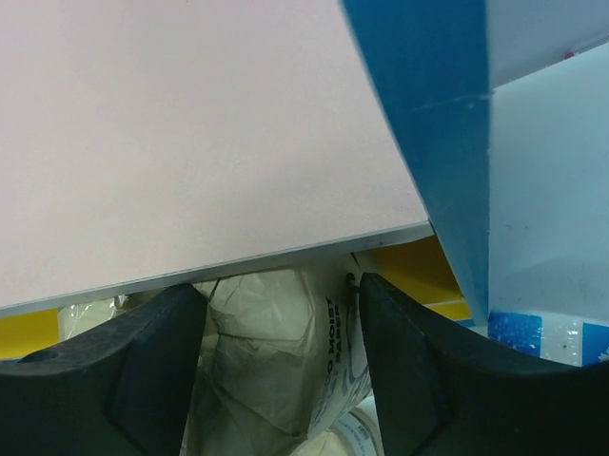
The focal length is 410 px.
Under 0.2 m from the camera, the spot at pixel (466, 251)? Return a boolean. true
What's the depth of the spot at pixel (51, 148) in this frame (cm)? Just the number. 14.4
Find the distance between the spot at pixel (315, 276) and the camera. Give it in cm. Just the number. 12.4
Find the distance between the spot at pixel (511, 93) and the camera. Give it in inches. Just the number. 19.6
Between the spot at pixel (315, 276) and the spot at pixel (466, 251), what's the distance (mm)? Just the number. 43
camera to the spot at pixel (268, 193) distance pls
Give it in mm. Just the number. 103
